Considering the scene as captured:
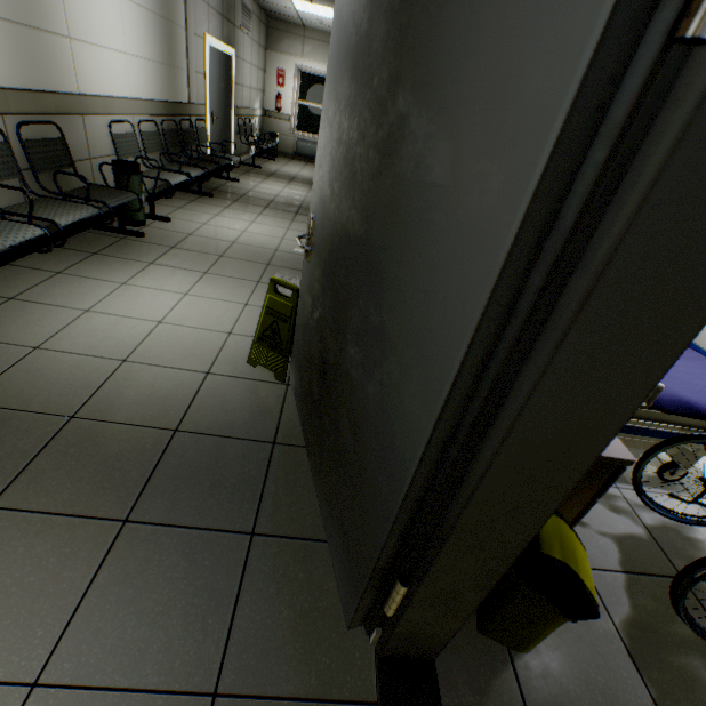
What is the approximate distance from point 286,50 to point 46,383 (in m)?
12.1

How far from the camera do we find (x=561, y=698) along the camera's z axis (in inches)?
49.2

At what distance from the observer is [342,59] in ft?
4.35

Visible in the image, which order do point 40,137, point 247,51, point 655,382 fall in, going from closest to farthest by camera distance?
point 655,382
point 40,137
point 247,51

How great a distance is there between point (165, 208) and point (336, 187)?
14.8 ft

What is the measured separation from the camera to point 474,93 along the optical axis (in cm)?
63

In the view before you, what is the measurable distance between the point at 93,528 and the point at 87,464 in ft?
1.09

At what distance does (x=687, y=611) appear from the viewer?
1.48 metres

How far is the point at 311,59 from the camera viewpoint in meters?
10.5

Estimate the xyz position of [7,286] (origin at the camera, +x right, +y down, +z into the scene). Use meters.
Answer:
(-2.53, -0.49, 2.67)

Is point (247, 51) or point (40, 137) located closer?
point (40, 137)

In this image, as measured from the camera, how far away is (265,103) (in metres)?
11.0

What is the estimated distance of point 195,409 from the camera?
79.7 inches

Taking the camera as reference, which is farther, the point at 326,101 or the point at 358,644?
the point at 326,101

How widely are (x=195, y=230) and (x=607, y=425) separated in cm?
476

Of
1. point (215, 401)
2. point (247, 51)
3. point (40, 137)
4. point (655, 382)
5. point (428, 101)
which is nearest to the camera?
point (655, 382)

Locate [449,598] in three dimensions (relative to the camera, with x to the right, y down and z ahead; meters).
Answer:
(0.27, 0.67, 1.01)

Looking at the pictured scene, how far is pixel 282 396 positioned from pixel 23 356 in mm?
1496

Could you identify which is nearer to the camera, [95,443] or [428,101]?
[428,101]

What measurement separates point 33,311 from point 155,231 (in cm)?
201

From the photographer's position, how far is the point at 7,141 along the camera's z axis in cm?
282

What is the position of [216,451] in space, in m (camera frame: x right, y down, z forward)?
(-0.68, 0.49, 1.82)

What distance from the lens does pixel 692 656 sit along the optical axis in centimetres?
144
